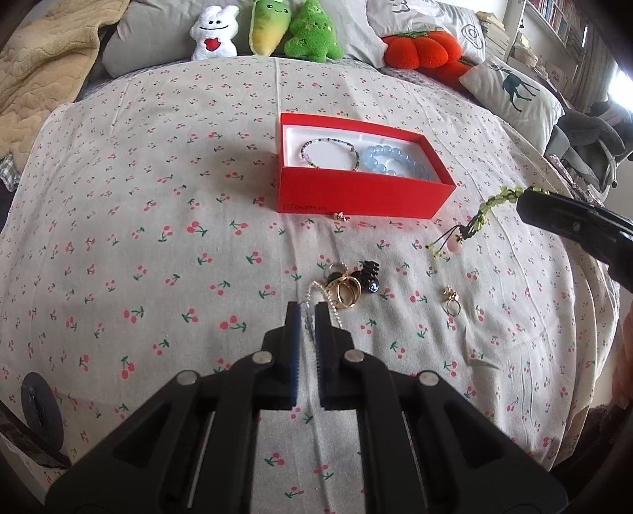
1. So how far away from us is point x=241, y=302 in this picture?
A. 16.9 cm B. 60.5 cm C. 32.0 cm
A
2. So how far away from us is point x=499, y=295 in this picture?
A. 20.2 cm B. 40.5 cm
A
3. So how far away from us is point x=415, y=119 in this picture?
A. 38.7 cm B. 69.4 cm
A
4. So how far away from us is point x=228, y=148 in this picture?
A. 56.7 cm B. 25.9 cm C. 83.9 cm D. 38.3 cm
B
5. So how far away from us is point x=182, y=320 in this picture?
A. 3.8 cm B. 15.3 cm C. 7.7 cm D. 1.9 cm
B
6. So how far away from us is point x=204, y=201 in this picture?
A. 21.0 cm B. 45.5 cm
A
